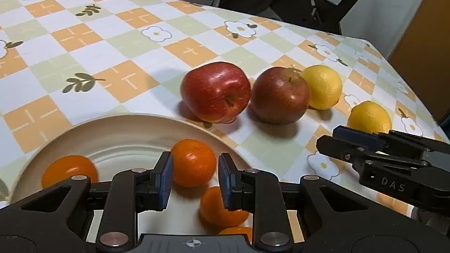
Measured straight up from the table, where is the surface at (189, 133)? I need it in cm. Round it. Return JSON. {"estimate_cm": 2}
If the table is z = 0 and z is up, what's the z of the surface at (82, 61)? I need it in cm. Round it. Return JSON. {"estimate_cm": 0}
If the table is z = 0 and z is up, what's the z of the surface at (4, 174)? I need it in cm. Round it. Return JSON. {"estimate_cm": 0}
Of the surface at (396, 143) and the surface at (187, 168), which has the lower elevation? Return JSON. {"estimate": "surface at (187, 168)"}
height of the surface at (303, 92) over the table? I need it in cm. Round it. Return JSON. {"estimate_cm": 5}
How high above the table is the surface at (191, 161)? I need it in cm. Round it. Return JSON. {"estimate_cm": 4}
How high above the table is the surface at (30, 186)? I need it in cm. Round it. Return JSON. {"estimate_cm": 2}
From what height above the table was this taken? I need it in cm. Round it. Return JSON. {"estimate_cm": 20}
